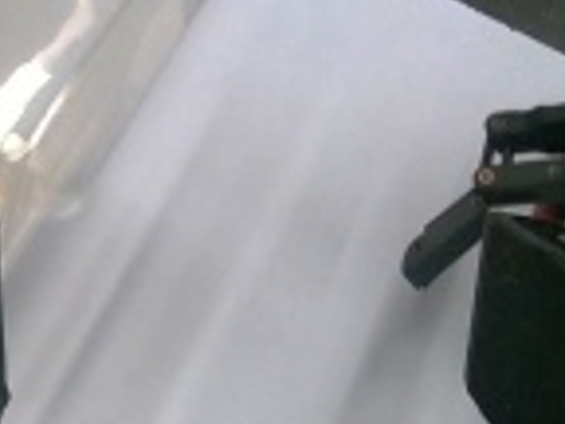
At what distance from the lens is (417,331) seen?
390mm

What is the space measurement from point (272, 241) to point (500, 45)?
0.191 meters

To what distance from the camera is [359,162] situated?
0.423m

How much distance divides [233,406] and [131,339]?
1.95 inches

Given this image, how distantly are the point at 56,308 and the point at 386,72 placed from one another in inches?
8.55

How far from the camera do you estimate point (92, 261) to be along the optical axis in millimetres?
353

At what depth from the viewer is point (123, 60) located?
0.551ft

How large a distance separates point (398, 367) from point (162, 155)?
14.1 cm

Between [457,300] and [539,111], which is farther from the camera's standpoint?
[457,300]

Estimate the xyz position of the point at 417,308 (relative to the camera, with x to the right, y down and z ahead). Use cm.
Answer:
(5.9, 4.4, 39.6)

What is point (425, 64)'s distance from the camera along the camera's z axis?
1.536ft

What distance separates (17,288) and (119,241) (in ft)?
0.162

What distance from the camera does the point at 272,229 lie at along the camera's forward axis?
1.280ft

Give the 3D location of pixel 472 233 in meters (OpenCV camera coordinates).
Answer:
(0.070, 0.009, 0.335)

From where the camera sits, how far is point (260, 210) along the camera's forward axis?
39.3 centimetres

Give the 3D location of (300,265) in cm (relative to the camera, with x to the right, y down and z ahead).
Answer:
(0.6, 2.4, 38.6)

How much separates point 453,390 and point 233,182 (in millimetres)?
133

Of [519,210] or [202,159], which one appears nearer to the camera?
[519,210]

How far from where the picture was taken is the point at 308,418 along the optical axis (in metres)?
0.352

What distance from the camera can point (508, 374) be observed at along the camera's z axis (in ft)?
0.351
